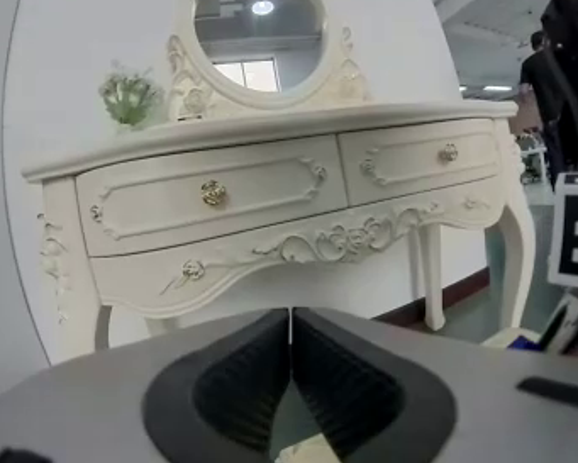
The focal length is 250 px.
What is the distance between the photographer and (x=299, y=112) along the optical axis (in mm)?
344

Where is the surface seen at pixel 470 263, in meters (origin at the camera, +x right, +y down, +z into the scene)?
(0.825, 0.176, 1.053)

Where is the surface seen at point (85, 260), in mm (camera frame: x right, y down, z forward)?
(-297, 54, 323)

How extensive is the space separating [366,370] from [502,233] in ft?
2.338

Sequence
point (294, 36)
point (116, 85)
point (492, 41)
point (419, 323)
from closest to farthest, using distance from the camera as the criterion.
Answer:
point (116, 85) < point (294, 36) < point (419, 323) < point (492, 41)

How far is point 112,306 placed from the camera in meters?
0.338

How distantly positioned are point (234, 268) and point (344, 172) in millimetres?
224

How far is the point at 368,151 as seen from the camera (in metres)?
0.394

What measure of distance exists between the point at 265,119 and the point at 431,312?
949mm

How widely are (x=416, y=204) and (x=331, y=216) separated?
0.158 metres

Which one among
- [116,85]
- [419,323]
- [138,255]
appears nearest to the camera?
[138,255]

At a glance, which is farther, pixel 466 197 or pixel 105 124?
pixel 105 124

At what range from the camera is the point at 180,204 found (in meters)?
0.320

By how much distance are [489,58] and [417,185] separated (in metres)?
5.574

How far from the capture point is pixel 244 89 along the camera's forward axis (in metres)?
0.684

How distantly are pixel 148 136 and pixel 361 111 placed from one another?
0.316 metres

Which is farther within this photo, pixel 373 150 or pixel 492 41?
pixel 492 41

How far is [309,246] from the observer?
1.277ft

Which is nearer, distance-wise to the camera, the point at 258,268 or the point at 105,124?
the point at 258,268

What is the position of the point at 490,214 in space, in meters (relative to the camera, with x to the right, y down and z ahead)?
(0.407, -0.018, 0.443)

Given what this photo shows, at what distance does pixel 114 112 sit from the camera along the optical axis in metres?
0.546

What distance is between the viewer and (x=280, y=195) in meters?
0.369

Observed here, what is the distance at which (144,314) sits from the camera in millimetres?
332
